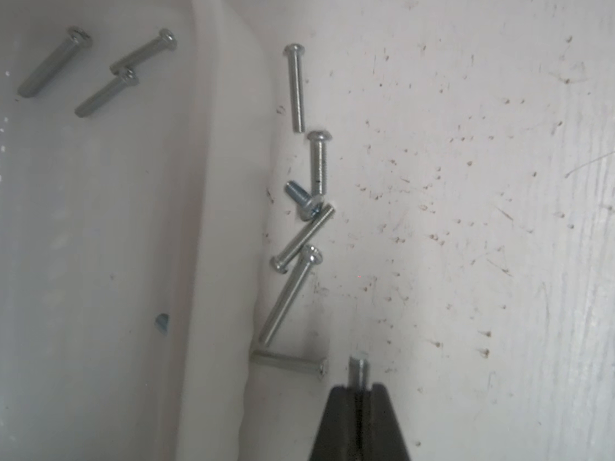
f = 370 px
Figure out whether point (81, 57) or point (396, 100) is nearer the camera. point (396, 100)
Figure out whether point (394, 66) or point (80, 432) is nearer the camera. point (394, 66)
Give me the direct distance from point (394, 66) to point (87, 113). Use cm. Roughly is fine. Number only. 14
